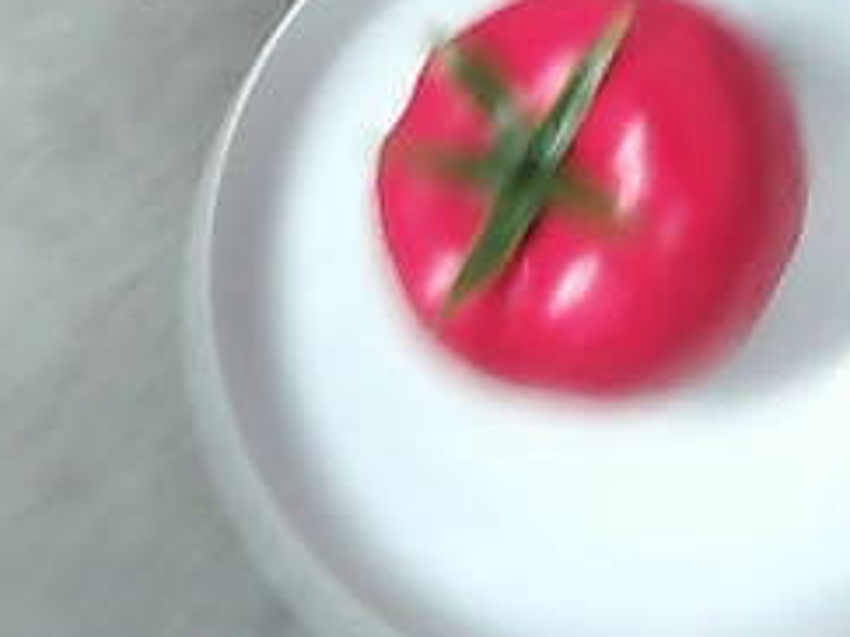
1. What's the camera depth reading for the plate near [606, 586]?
30.5 cm.
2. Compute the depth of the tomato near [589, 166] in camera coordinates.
27.7 cm.
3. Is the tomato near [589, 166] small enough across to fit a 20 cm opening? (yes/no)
Yes.
